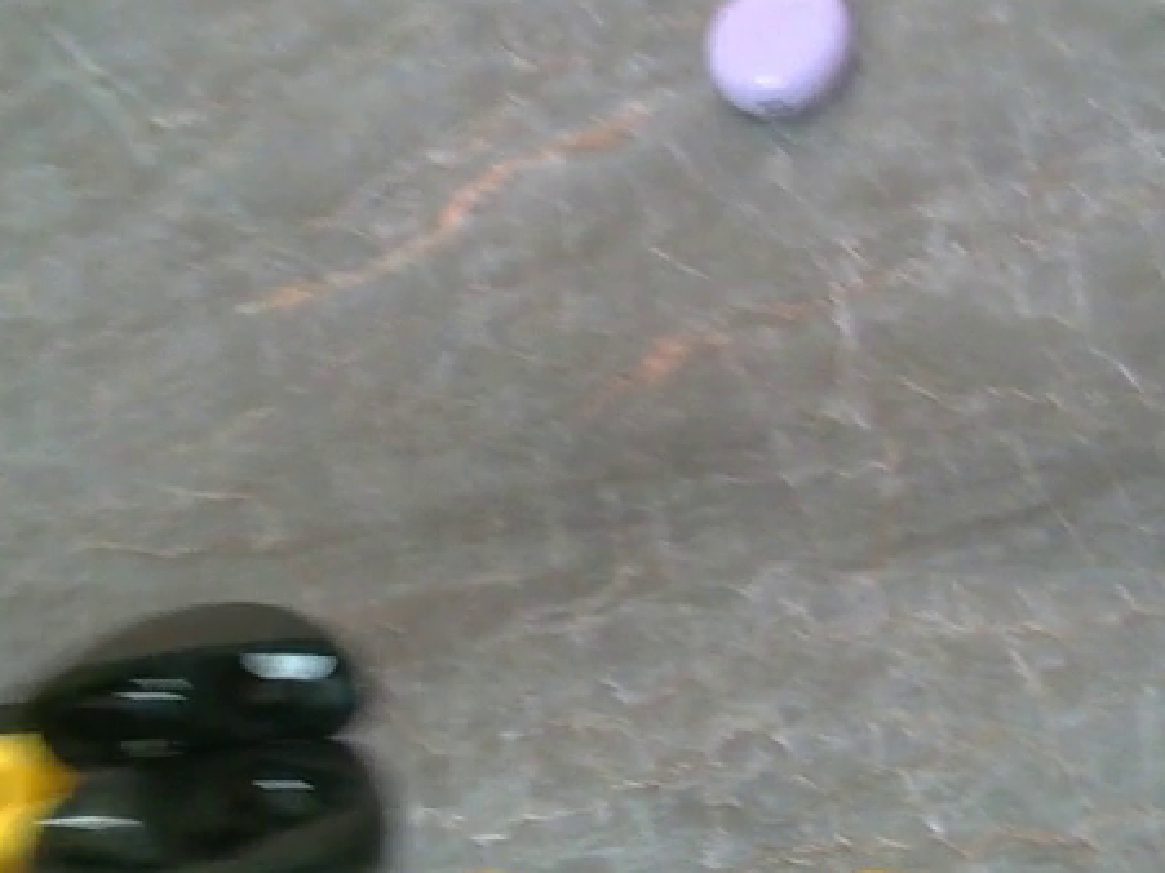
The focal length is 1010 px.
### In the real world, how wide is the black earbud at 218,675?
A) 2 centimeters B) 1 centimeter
A

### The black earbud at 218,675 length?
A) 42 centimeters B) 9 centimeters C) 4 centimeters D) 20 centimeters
C

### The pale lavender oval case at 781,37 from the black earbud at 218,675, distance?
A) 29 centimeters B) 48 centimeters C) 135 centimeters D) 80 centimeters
A

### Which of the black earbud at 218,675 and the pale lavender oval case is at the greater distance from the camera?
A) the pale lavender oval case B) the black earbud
A

